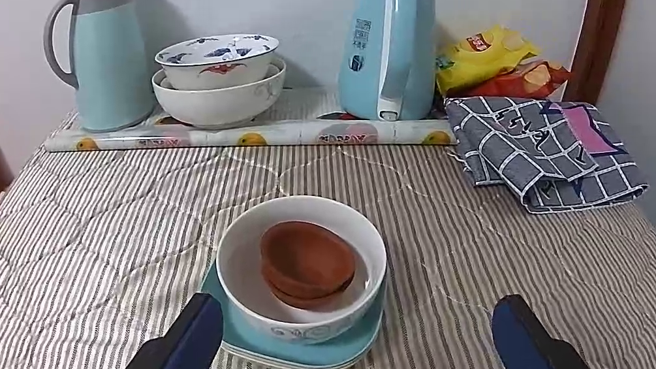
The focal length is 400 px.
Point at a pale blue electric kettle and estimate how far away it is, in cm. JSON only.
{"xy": [391, 46], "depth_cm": 45.1}
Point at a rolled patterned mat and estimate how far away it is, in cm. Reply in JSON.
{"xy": [247, 134], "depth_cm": 49.9}
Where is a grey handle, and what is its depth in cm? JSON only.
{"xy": [48, 34], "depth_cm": 39.7}
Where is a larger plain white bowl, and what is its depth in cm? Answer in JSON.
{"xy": [218, 101], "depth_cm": 46.6}
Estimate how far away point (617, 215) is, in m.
0.46
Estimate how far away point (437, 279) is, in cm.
37.0
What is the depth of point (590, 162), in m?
0.49
